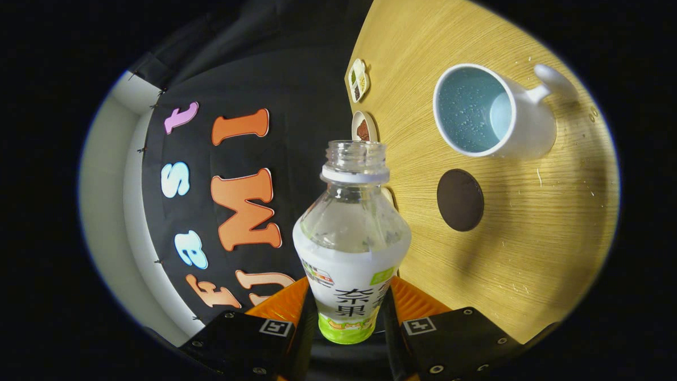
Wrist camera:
is the surface at (284, 140) nearer to camera compared to the capless plastic bottle @ (351, 241)
Yes or no?
No.
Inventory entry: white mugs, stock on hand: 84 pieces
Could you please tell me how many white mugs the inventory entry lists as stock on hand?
The entry lists 84 pieces in stock.
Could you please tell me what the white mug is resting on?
The wooden table
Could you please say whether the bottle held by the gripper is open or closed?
The bottle is open, with no cap on it.
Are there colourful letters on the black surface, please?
Yes, there are colourful letters on the black surface.
